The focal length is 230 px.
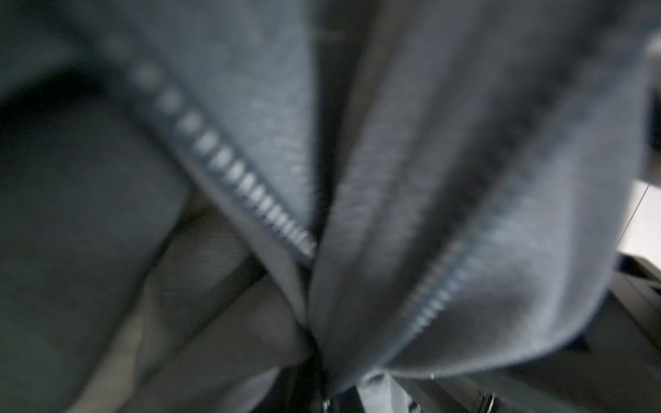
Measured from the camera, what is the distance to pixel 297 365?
0.069 meters

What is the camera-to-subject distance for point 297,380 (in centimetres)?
6.5

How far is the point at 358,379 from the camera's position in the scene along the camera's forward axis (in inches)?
2.78
